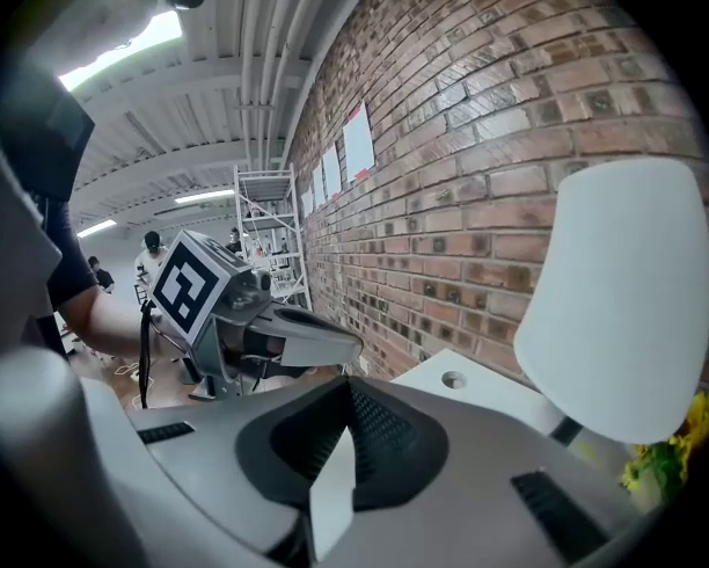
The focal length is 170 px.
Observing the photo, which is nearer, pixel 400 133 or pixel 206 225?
pixel 400 133

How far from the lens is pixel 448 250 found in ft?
1.34

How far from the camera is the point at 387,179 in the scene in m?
0.54

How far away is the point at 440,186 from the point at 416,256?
209 millimetres

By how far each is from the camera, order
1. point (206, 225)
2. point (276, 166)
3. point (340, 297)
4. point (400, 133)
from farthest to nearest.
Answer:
point (206, 225), point (276, 166), point (340, 297), point (400, 133)

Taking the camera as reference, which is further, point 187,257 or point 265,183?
point 265,183

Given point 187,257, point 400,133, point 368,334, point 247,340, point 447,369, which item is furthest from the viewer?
point 368,334

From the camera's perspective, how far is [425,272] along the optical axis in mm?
489

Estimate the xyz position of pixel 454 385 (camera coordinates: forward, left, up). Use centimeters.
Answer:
(34.2, -23.4, -23.4)

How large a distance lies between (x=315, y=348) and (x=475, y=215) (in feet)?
1.33

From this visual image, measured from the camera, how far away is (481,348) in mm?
362

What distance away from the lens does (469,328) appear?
0.39 metres

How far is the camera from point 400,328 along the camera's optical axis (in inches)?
25.13

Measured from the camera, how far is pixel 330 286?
1268 mm

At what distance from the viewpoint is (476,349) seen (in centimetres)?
37.4

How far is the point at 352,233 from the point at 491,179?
62.6 centimetres

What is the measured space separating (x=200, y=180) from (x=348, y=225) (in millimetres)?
3737

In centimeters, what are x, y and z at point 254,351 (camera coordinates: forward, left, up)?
(12.5, 8.2, -5.6)

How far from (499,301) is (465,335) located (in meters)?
0.13

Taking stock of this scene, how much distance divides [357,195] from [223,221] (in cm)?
431.7

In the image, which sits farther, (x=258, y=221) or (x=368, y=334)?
(x=258, y=221)

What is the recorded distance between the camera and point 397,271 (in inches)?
23.46

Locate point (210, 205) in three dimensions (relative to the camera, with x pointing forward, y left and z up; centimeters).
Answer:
(315.6, 335.5, 184.6)
